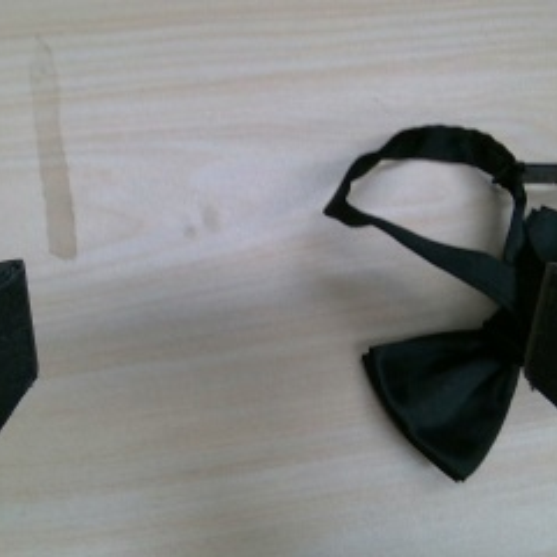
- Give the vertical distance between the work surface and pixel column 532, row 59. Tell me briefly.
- It's 0.0 cm up.
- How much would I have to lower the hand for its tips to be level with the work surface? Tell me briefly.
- I'd estimate 6.1 cm.
